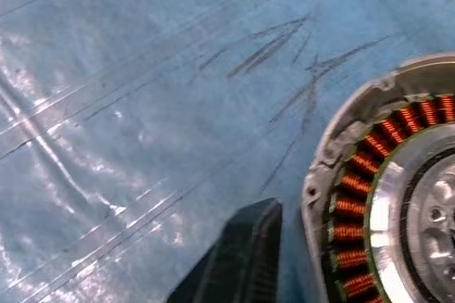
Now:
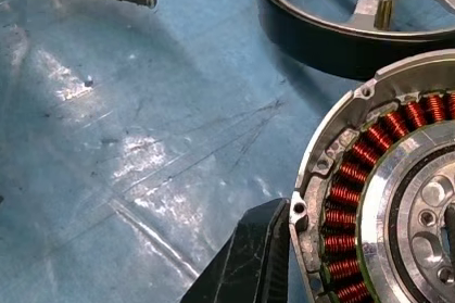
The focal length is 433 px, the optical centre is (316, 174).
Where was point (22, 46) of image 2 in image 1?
out of view
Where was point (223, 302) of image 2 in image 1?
on the gripper
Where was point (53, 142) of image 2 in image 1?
out of view
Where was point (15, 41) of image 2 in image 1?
out of view
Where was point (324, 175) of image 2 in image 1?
moved
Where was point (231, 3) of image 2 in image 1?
out of view
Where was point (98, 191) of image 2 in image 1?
out of view
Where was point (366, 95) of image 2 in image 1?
moved
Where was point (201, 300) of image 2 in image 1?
on the gripper
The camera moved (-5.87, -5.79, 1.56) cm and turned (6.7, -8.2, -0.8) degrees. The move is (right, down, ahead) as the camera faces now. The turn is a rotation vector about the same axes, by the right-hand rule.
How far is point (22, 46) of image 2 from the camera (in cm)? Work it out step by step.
In image 1: out of view, so can't triangulate
Estimated depth ≈ 15.8 cm
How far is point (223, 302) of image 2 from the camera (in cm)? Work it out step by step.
In image 1: it moves with the camera, so can't triangulate
Estimated depth ≈ 6.6 cm
